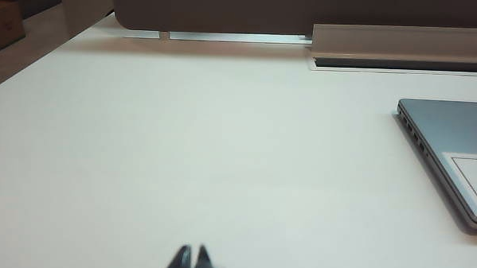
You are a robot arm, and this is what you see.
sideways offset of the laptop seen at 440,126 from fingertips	Right 25.6 cm.
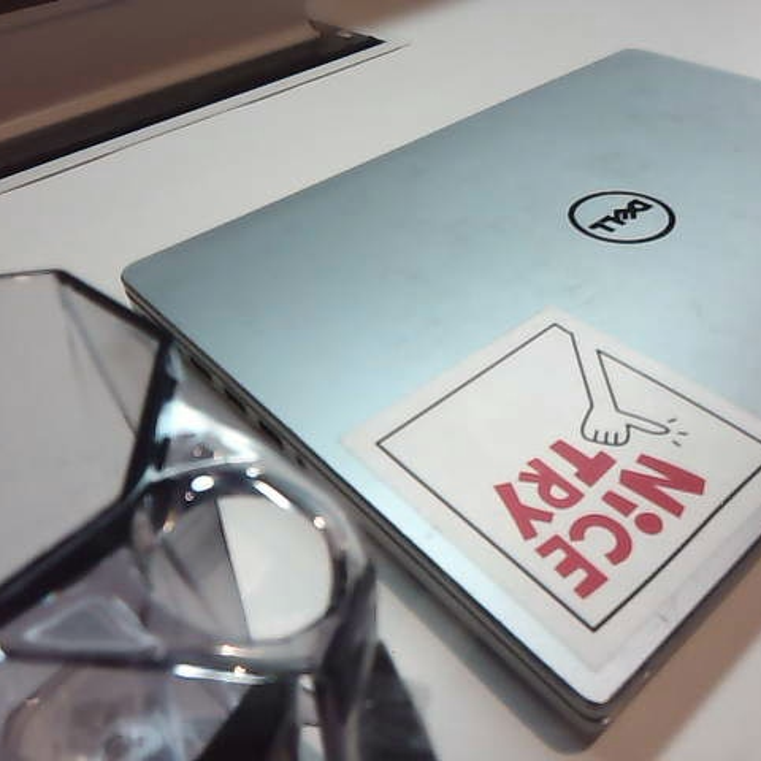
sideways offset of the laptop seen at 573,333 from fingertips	Right 6.2 cm.
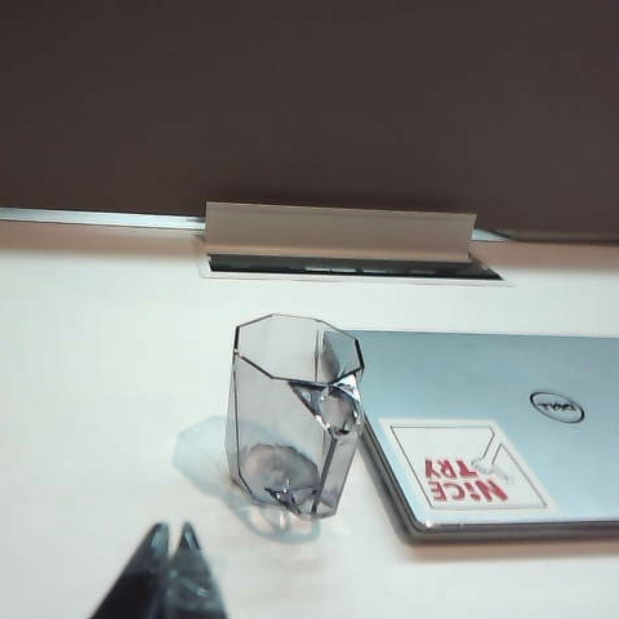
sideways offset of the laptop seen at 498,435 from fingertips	Right 20.1 cm.
